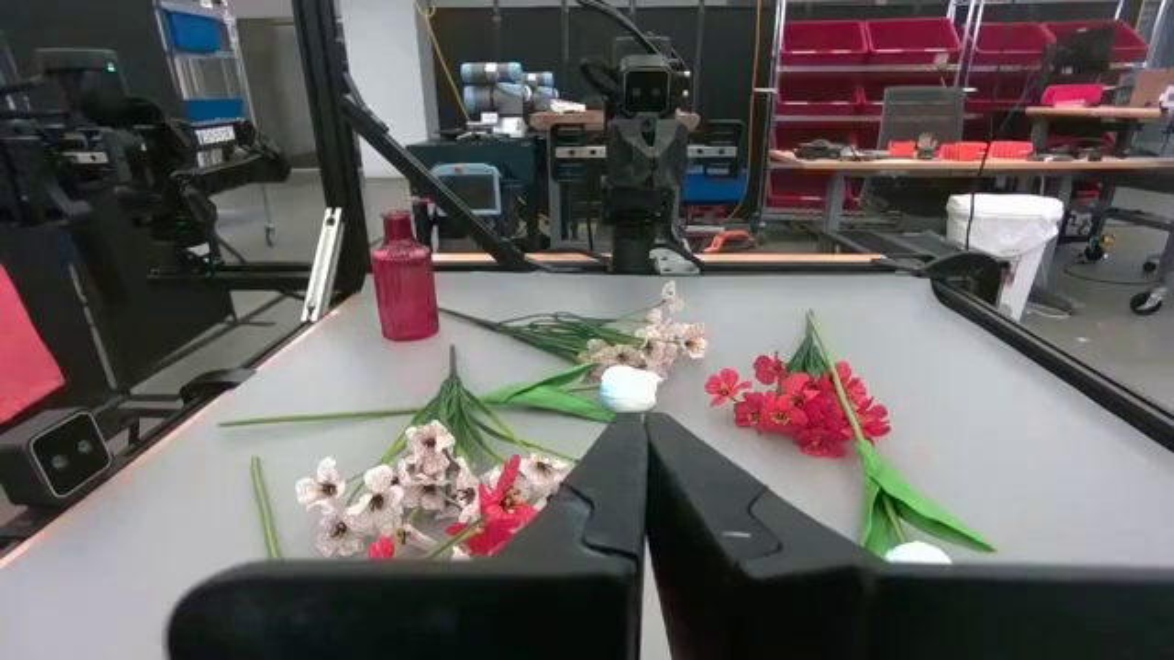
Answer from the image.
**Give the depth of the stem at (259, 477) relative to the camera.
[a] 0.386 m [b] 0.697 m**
a

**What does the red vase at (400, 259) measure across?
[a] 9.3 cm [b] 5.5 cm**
b

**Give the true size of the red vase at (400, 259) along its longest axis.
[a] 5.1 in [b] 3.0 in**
a

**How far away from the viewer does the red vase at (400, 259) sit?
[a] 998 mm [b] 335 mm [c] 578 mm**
c

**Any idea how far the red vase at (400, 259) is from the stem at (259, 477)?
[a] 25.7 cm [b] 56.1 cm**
a

